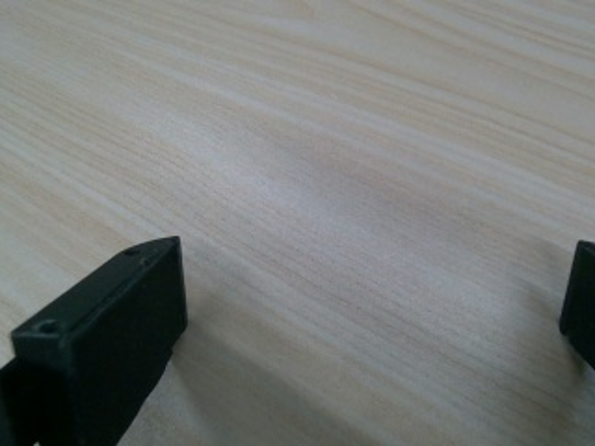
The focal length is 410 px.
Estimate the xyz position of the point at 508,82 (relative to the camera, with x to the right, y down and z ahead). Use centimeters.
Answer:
(7.1, -4.7, 12.9)

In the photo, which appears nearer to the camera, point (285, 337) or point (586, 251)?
point (586, 251)

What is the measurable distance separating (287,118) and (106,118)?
2.30 inches

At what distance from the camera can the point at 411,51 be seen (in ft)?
0.456

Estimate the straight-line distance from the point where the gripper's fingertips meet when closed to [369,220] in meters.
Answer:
0.007

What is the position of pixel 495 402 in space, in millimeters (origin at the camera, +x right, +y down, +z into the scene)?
(45, 41, 89)

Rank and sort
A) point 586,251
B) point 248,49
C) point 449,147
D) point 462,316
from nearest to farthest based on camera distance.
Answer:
1. point 586,251
2. point 462,316
3. point 449,147
4. point 248,49

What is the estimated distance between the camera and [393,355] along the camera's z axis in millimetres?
95

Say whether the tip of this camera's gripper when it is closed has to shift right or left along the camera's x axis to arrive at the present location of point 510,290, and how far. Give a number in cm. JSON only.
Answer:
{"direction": "right", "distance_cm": 3.6}

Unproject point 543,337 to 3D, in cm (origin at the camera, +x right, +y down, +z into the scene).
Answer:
(6.0, 2.8, 9.4)

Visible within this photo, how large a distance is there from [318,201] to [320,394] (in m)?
0.051

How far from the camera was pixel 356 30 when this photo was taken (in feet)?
0.478

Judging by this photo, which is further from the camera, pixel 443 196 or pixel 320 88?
pixel 320 88

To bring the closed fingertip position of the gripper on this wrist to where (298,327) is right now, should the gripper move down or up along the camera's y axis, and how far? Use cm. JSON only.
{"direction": "down", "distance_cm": 2.0}

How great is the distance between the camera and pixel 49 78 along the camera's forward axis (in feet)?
0.478

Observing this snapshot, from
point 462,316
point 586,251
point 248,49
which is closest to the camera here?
point 586,251

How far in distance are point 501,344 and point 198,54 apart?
0.133m

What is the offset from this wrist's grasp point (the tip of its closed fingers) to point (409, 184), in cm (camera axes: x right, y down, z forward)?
(1.4, -1.8, 0.4)

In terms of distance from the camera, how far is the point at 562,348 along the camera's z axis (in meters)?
0.092

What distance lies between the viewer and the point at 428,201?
0.112 m

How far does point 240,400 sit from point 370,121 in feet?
0.288

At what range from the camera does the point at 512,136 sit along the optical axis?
0.393 ft

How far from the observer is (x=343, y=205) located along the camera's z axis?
0.114 meters

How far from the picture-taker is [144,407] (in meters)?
0.095

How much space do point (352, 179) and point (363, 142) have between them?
0.046 ft

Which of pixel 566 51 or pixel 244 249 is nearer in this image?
pixel 244 249

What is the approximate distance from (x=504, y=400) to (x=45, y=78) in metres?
0.171
